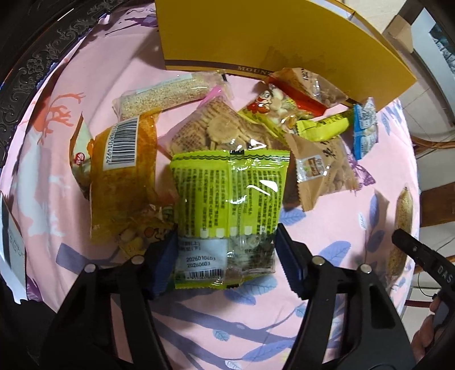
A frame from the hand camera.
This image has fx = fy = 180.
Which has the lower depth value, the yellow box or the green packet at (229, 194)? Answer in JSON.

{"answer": "green packet"}

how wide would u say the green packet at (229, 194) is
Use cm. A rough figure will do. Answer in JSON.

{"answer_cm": 6}

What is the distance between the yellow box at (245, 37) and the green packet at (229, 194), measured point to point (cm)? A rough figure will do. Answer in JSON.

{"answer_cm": 15}

